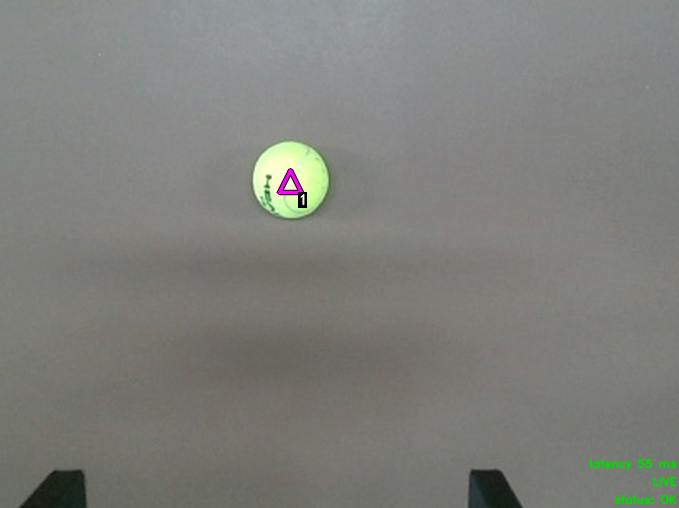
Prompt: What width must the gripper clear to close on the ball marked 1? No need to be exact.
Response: 7 cm

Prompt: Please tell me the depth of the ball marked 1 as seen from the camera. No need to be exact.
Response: 54 cm

